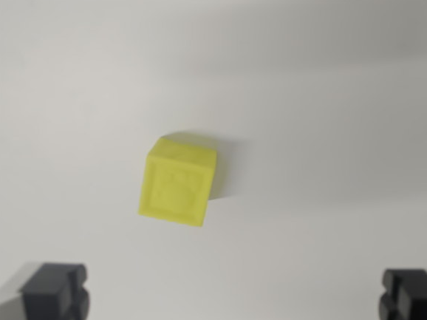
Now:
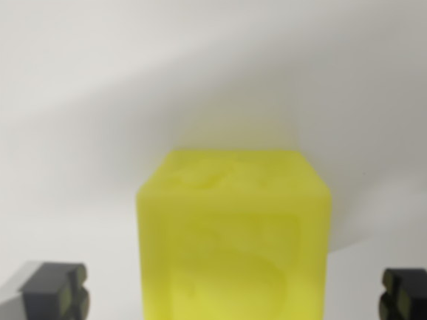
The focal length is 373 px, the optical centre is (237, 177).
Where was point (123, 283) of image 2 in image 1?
[125, 193]
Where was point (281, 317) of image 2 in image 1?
[189, 209]
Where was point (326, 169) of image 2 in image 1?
[227, 161]
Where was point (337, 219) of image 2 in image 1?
[228, 183]
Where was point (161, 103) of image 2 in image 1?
[160, 117]
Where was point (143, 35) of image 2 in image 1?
[158, 86]
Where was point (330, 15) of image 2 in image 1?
[239, 97]
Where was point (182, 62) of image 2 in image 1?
[172, 101]
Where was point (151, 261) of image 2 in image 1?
[148, 180]
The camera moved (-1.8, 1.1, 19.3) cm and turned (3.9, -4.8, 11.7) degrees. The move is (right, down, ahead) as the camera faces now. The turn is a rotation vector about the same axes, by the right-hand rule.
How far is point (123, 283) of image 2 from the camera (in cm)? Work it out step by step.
Match in image 1: (125, 193)
Lens distortion: small
Corrected for the turn = (125, 193) rotated by (-3.9, 4.8, -11.7) degrees = (165, 237)
Shift in y = 237 − 283 = -46 px
Pixels from centre = 237 − 177 = 60 px
Depth = (focal length × move down − pixels from centre × move ahead) / shift = (373 × 1.1 − 60 × 19.3) / (-46) = (410.3 − 1158) / (-46) = -747.7 / (-46) = 16.3 cm
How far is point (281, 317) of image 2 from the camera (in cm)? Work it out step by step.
Match in image 1: (189, 209)
Lens distortion: small
Corrected for the turn = (189, 209) rotated by (-3.9, 4.8, -11.7) degrees = (230, 240)
Shift in y = 240 − 317 = -77 px
Pixels from centre = 240 − 177 = 63 px
Depth = (focal length × move down − pixels from centre × move ahead) / shift = (373 × 1.1 − 63 × 19.3) / (-77) = (410.3 − 1215.9) / (-77) = -805.6 / (-77) = 10.5 cm
